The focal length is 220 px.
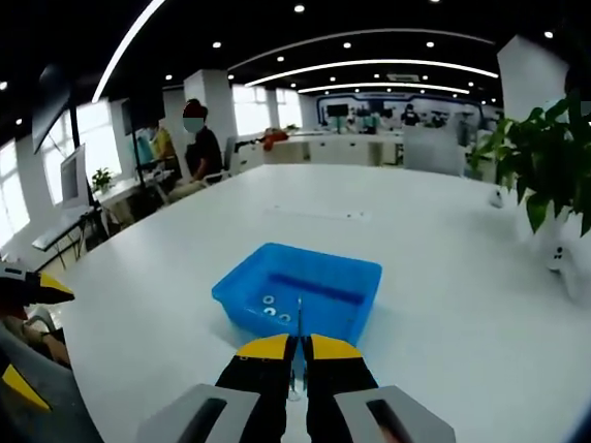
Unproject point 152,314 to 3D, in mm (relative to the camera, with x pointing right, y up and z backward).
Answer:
(-216, -138, -256)

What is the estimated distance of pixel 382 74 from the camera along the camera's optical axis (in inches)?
173.90

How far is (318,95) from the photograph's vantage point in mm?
5549

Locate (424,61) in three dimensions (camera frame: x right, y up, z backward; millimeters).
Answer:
(2610, 3325, -2981)

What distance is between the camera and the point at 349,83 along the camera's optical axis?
5006 millimetres

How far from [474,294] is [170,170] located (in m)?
2.633

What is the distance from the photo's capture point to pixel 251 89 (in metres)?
5.011

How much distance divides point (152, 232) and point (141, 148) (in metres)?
1.372

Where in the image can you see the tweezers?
[299,326]

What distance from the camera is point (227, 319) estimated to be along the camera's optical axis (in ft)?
0.823

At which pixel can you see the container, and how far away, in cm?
[320,274], 28.0 cm

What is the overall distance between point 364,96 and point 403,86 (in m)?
1.153

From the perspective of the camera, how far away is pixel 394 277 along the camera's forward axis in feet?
0.948

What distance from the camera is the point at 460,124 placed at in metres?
2.075

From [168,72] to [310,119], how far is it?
13.083 feet

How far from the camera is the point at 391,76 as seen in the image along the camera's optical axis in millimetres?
4216

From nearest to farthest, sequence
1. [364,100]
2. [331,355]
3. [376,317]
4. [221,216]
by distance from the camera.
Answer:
[331,355] < [376,317] < [221,216] < [364,100]

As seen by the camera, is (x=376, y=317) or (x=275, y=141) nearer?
(x=376, y=317)

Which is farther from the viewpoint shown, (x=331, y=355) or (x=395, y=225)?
(x=395, y=225)
